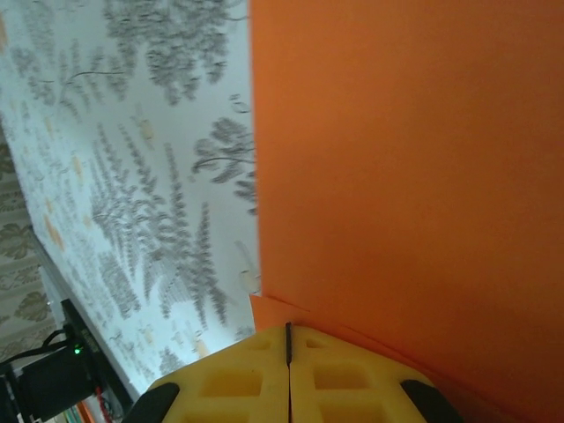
Query: How far away from the fingertips is the paper near column 397, row 176 (inches)?
Result: 2.2
